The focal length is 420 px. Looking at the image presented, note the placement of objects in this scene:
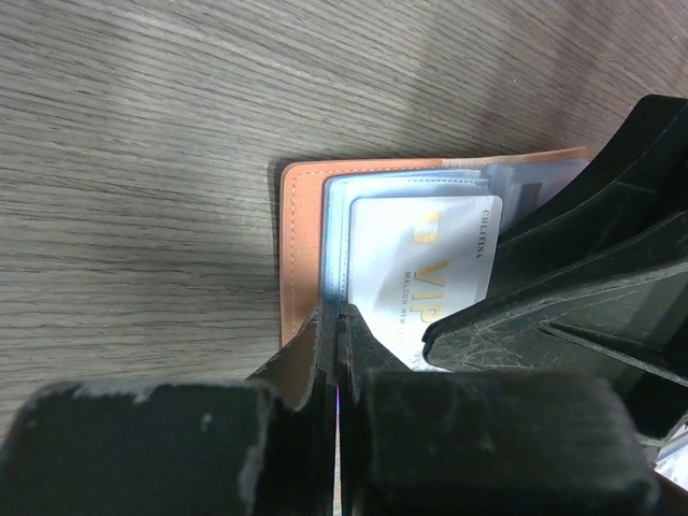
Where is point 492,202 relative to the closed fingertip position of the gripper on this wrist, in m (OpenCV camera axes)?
(0.056, -0.039, 0.001)

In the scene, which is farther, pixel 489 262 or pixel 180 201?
pixel 489 262

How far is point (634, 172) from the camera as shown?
0.476 feet

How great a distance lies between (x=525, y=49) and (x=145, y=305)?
174 mm

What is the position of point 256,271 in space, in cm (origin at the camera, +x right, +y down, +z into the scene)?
(-2.9, 0.4, 13.6)

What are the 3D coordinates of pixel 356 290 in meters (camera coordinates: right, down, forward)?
(0.004, 0.011, 0.150)

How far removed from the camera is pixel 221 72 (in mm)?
112

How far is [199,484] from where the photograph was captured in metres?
0.03

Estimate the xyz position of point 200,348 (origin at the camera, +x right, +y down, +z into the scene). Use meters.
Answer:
(-0.046, 0.028, 0.134)

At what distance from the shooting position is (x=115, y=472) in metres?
0.03

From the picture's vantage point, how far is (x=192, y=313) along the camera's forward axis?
5.06 inches

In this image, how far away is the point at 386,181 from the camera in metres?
0.14

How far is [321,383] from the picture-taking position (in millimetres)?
78

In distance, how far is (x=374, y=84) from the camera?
13.9 cm

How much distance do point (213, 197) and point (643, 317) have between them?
0.14 metres

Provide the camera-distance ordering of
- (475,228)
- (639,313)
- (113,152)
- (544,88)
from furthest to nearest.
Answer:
(544,88) > (475,228) > (639,313) > (113,152)

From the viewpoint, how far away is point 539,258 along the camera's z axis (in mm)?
156

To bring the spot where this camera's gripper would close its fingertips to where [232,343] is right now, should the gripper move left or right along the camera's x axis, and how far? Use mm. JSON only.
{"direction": "left", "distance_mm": 34}

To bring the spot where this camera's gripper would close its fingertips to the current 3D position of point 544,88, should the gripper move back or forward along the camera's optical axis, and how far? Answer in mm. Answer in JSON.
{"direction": "forward", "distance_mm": 38}

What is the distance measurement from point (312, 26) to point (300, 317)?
0.303 feet

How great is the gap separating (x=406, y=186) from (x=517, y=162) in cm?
5.7

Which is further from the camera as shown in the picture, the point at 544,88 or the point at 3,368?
the point at 544,88

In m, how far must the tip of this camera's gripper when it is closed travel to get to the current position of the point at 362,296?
0.01

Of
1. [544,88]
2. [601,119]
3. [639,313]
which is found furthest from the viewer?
[601,119]

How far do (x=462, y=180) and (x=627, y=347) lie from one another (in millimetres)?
76

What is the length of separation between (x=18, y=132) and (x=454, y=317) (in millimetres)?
123

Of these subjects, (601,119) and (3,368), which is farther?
(601,119)
